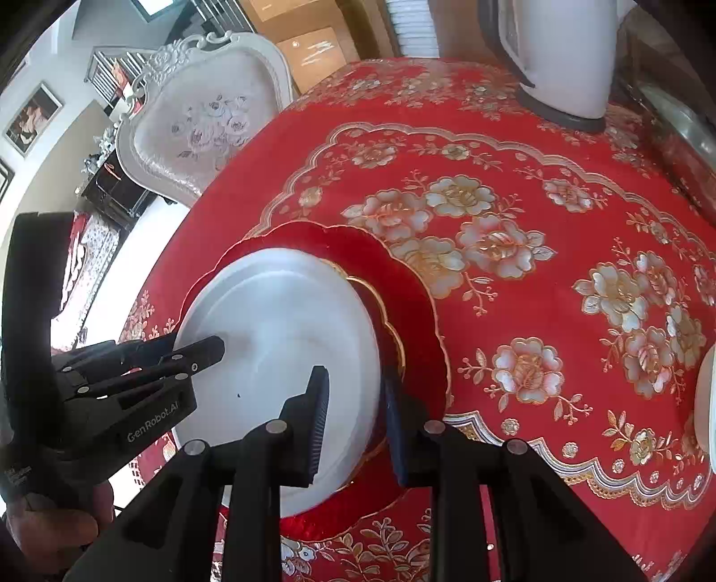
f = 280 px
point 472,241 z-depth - 19.2 cm
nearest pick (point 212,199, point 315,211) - Point 315,211
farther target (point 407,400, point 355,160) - Point 355,160
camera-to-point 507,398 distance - 14.5 cm
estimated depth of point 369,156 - 26.5 cm
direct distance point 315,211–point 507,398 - 22.5 cm
